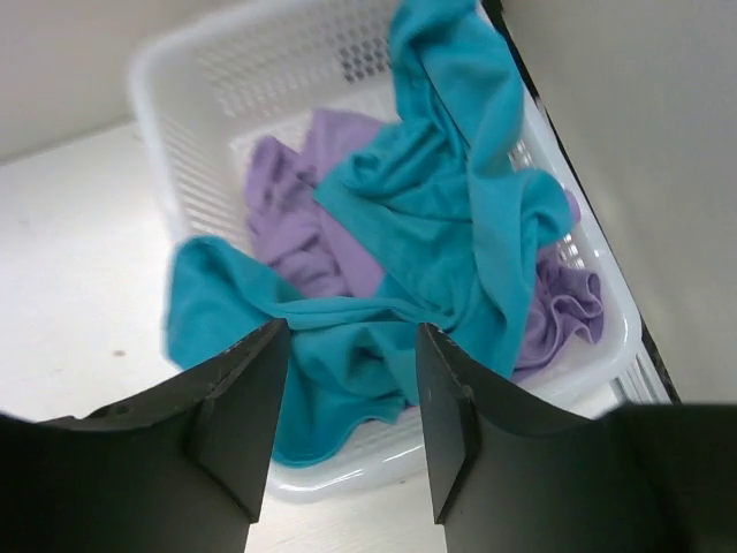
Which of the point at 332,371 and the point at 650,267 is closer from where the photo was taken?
the point at 332,371

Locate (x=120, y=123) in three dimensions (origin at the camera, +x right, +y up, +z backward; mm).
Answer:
(-237, 152, -426)

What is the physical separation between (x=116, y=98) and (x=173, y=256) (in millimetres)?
200

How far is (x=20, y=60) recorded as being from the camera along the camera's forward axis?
33.4 cm

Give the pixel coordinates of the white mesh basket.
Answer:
(197, 128)

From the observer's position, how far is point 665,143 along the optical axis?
0.294m

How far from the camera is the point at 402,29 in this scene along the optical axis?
32.1 cm

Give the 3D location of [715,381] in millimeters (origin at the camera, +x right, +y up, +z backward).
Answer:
(255, -72, -327)

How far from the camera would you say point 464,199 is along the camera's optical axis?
33.7 cm

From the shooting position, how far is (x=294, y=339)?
29.8 cm

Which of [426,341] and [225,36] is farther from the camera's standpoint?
[225,36]

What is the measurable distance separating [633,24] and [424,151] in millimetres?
153

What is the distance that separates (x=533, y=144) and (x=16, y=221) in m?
0.466

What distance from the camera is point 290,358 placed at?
0.979 feet

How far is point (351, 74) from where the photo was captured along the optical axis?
416mm

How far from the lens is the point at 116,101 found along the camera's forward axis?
0.402 metres

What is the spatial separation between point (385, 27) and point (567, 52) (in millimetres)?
152

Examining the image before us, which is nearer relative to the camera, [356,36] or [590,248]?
[590,248]
